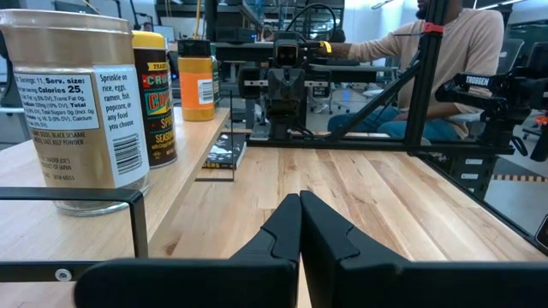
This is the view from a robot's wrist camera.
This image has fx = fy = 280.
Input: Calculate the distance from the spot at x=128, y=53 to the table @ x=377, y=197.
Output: About 47.1 centimetres.
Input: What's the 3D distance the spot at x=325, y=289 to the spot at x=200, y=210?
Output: Estimated: 39.2 centimetres.
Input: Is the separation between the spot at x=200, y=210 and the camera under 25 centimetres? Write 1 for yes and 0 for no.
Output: 0
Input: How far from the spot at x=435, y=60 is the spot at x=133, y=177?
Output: 82.1 centimetres
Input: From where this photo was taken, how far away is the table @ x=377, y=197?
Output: Depth: 52.0 centimetres.
